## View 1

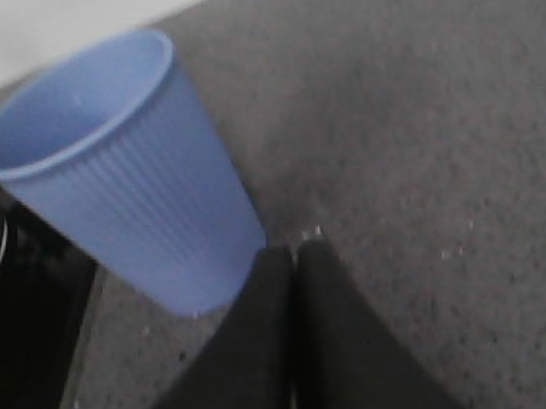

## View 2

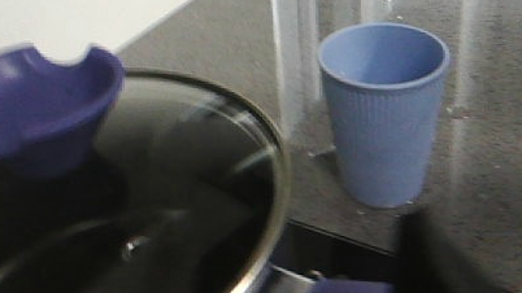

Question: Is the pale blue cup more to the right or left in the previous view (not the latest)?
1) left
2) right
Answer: 1) left

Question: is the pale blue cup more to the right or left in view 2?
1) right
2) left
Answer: 1) right

